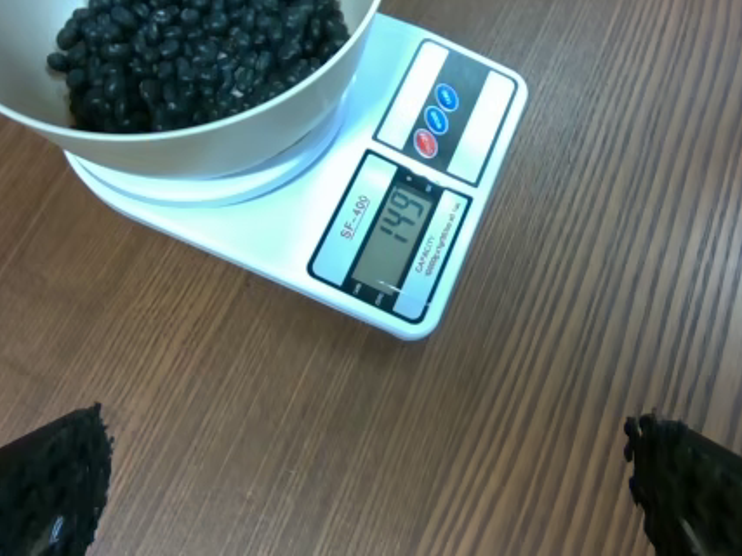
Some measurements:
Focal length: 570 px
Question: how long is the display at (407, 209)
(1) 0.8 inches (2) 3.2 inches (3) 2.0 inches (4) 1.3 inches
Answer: 3

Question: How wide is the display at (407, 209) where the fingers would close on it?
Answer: 0.8 inches

